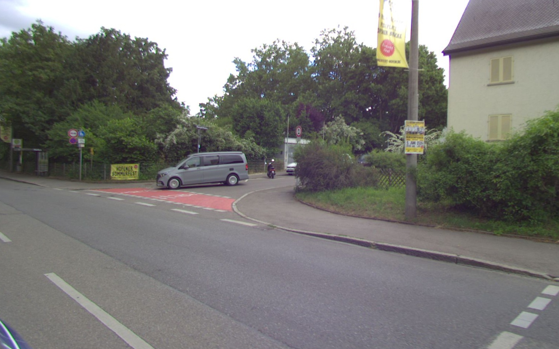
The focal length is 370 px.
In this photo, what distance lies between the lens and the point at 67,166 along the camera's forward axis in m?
31.0

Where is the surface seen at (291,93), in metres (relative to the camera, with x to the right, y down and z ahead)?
(2.22, -13.79, 63.88)

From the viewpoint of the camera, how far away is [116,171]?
25303 millimetres

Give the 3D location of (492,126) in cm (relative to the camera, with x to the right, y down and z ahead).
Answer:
(1107, -242, 1833)

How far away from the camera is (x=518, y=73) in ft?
57.2

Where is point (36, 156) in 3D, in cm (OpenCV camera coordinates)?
(-2261, -164, 3606)

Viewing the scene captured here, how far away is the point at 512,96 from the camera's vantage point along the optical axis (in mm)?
17654

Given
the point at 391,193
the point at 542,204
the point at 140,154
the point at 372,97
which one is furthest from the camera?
the point at 372,97

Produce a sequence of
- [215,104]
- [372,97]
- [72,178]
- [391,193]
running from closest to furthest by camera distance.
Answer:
[391,193]
[72,178]
[372,97]
[215,104]

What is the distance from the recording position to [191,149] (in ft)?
86.4

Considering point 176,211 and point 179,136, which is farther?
point 179,136

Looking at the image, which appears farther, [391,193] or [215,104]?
[215,104]

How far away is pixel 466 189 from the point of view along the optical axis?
8998mm

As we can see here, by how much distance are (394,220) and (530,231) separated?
318 centimetres

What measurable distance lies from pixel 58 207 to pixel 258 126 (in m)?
19.0

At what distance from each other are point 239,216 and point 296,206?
252 centimetres

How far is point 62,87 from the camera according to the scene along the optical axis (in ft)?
125

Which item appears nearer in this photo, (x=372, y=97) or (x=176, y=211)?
(x=176, y=211)

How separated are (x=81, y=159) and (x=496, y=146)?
27918mm

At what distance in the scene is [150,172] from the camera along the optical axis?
2562cm

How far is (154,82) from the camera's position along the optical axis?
38.4 metres

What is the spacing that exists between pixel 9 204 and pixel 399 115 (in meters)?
42.3

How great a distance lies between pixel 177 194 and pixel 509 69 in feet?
59.2
